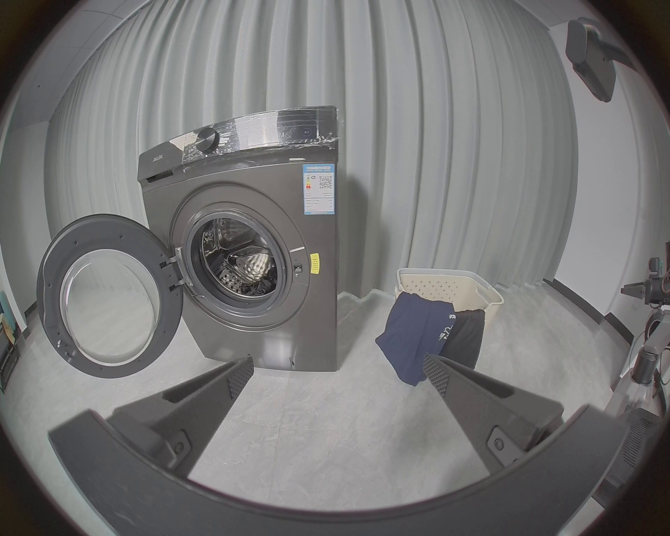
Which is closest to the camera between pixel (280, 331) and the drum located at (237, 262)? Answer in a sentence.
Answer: The closer one is pixel (280, 331).
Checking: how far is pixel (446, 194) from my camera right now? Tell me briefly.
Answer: 34.3 inches.
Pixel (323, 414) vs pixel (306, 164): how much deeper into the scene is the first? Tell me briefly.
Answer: 6.3 inches behind.
